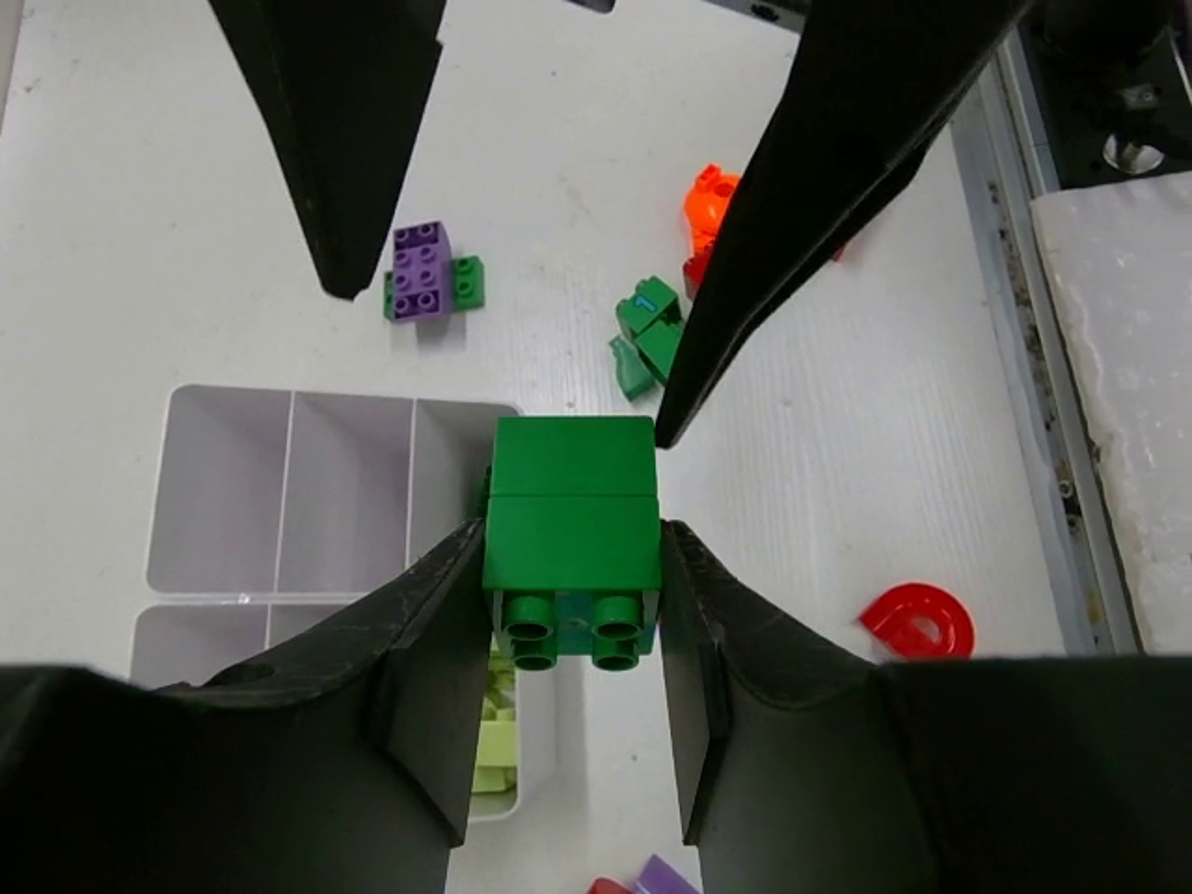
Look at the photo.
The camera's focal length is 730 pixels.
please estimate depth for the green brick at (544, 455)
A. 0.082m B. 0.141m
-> B. 0.141m
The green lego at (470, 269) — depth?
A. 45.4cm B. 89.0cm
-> A. 45.4cm
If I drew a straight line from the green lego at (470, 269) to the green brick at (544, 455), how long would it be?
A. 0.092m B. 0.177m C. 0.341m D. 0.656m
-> C. 0.341m
